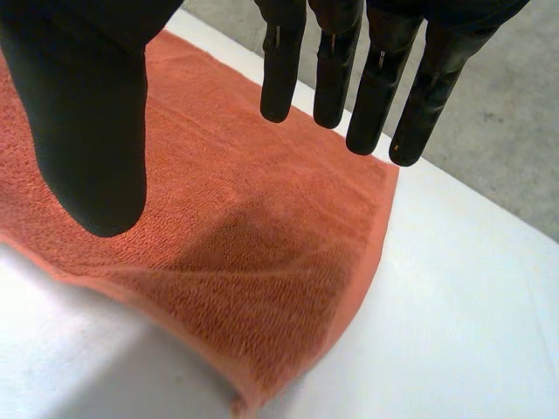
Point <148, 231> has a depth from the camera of 27.5 cm.
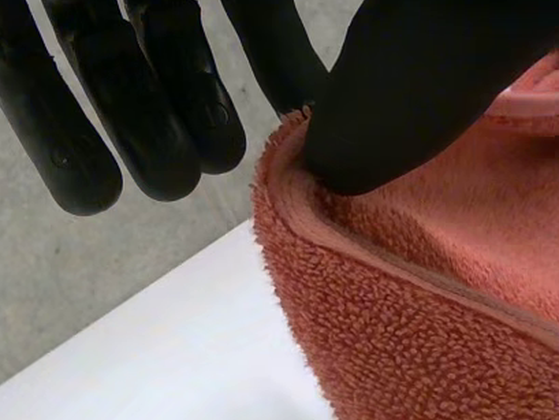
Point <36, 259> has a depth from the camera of 62.0 cm.
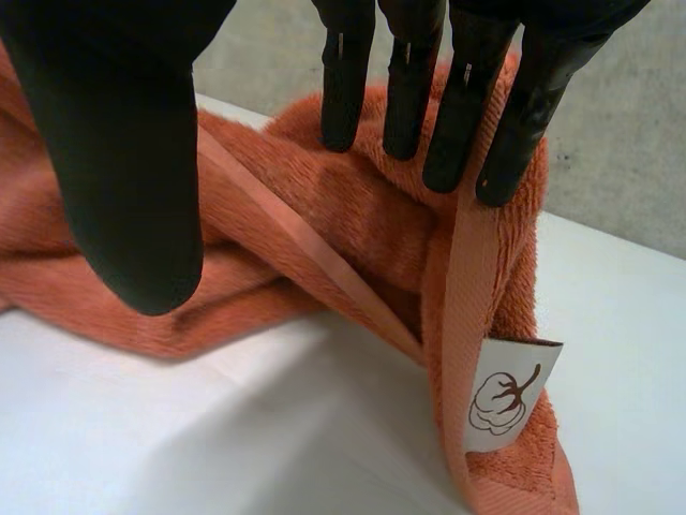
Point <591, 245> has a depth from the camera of 53.5 cm.
